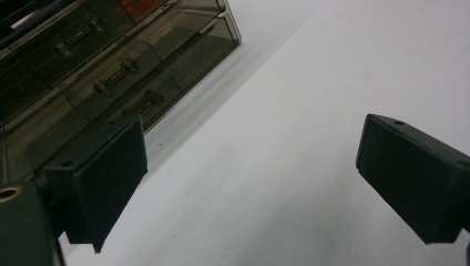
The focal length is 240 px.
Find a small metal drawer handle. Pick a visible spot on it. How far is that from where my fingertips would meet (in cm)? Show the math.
Where the fingertips would meet: at (256, 137), depth ≈ 11.2 cm
Small metal drawer handle: at (95, 26), depth ≈ 15.9 cm
Forward = object depth − fingertip depth = 15.9 − 11.2 = 4.7 cm
Right of the fingertips ≈ -10.2 cm
Down from the fingertips ≈ -7.3 cm
Distance = √(forward² + right² + down²) = √(4.7² + (-10.2)² + (-7.3)²) = 13.4 cm
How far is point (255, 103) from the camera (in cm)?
18.4
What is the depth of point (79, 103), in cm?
16.9
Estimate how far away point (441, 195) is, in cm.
6.2
